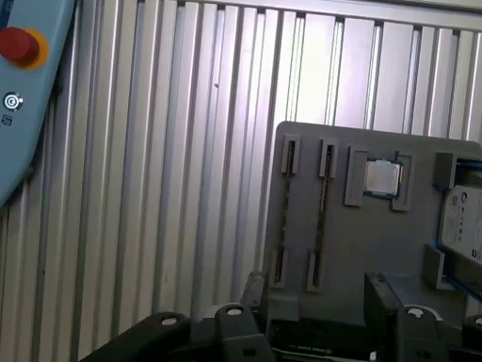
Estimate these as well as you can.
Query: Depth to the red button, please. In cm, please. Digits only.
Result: 31.7
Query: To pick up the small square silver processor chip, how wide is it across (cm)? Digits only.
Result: 3.2
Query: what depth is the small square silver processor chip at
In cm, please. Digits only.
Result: 36.0
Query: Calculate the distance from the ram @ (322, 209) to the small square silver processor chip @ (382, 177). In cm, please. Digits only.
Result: 6.6
